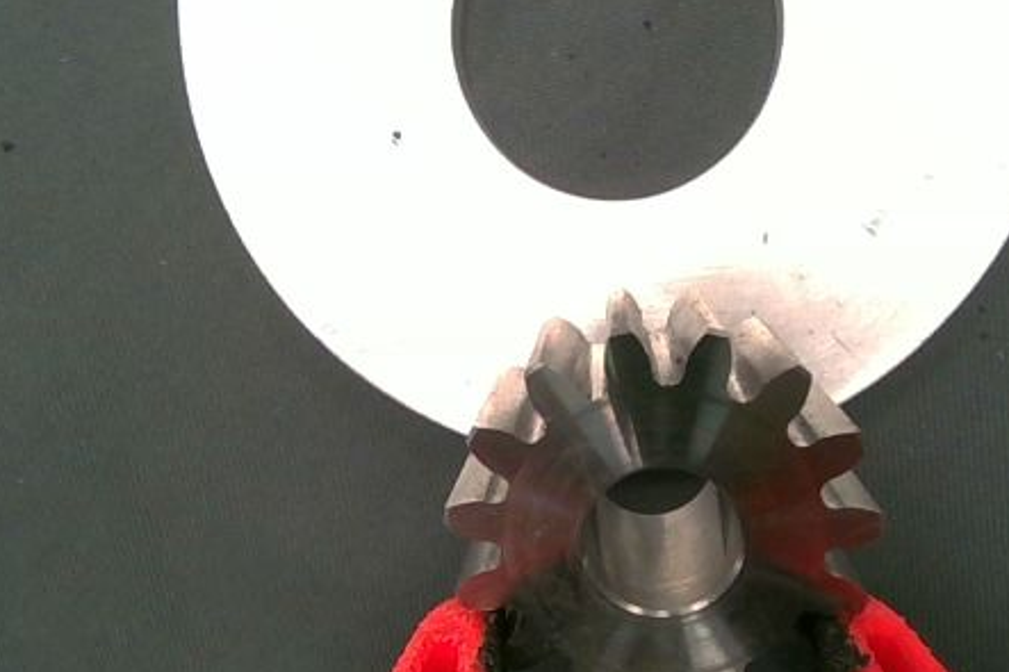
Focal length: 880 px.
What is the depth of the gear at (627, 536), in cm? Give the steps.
Actual span ~ 3.6 cm
Opposite edges: (530, 627), (805, 370)
Span in pixels = sqrt((805 - 530)**2 + (627 - 370)**2) = 376 px
Distance from the camera = focal length * actual span / span in pixels = 880 * 3.6 / 376 = 8.4 cm
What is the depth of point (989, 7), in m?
0.134
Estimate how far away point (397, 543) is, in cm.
16.4
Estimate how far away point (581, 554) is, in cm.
8.3
